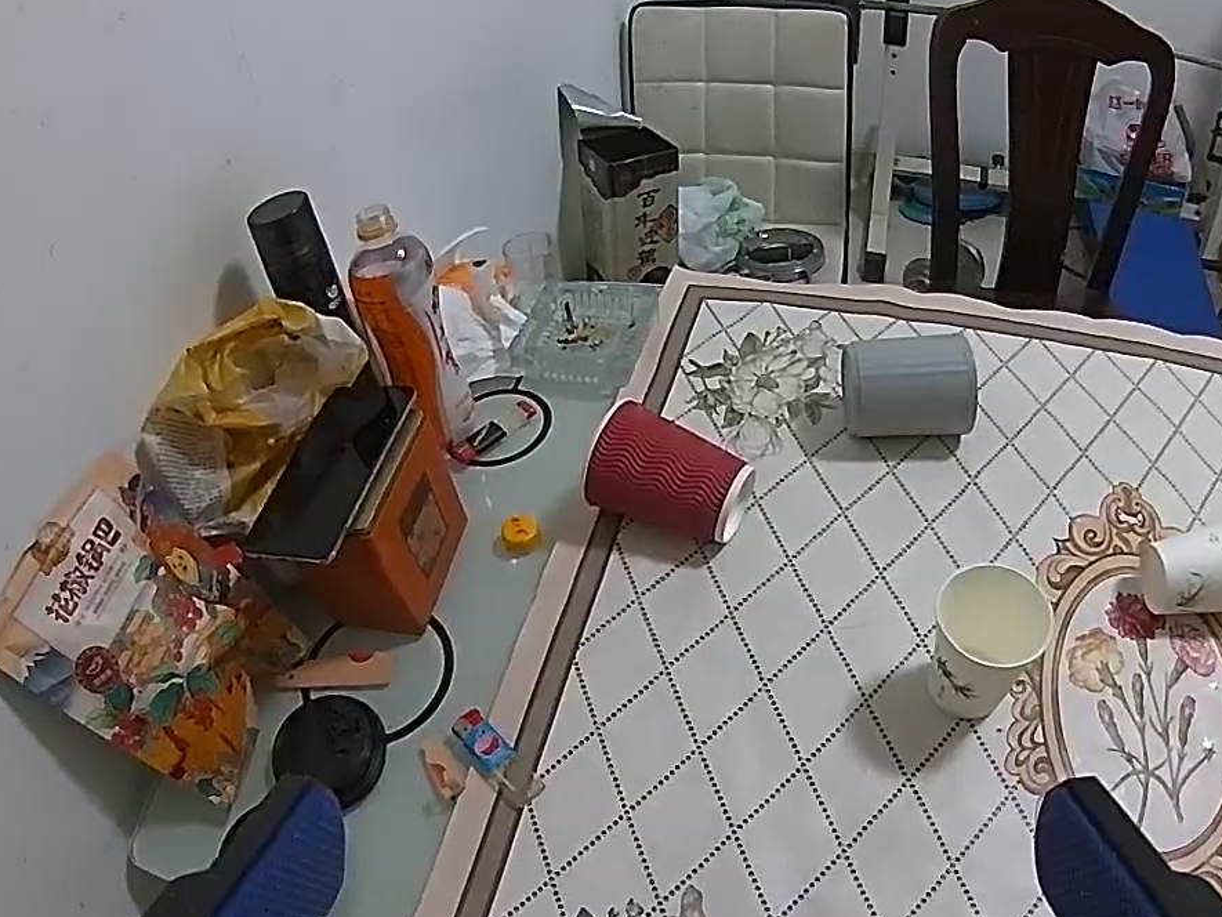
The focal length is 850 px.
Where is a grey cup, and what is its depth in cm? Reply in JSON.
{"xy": [896, 387], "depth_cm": 65.8}
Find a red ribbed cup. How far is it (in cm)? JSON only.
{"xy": [651, 467], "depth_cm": 61.3}
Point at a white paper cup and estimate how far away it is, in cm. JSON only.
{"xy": [996, 618], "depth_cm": 48.8}
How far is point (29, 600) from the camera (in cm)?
41.9
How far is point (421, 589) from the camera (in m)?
0.612
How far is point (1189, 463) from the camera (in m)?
0.673
